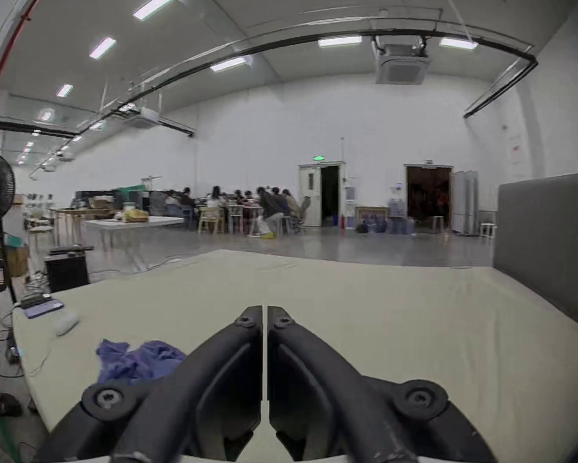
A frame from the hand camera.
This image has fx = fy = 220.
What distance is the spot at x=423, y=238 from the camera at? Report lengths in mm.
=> approximately 5196 mm
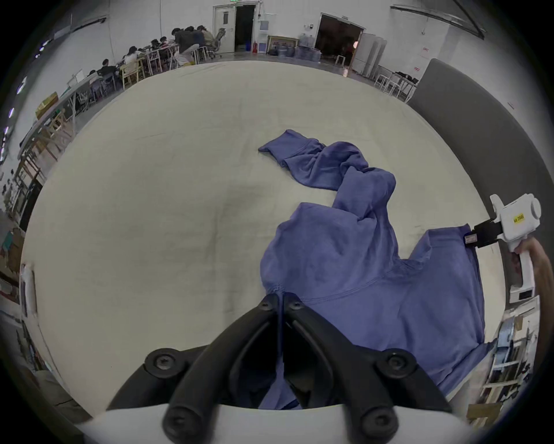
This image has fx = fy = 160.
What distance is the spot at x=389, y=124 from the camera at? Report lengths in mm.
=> approximately 390 mm
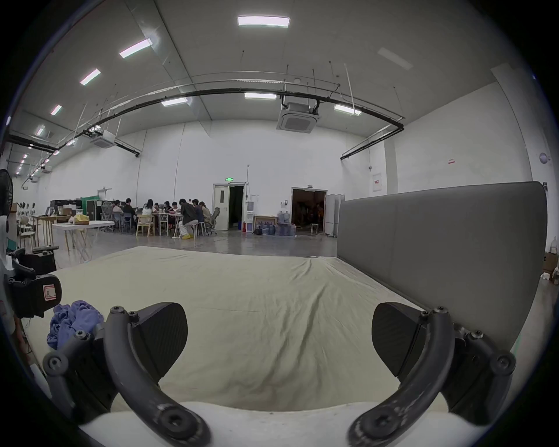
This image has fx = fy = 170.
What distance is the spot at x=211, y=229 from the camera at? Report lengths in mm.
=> approximately 5978 mm
